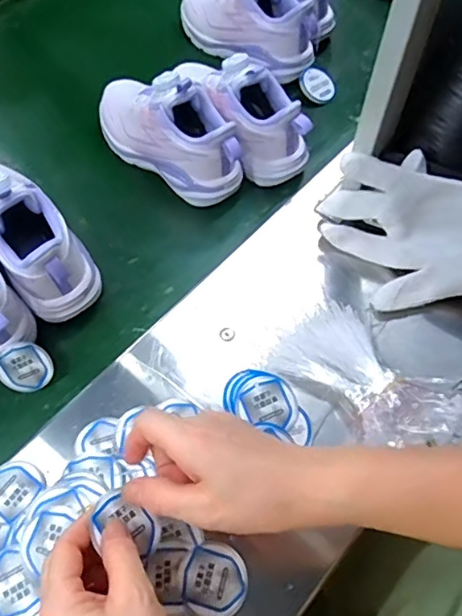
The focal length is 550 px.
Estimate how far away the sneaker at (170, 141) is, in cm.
59.7
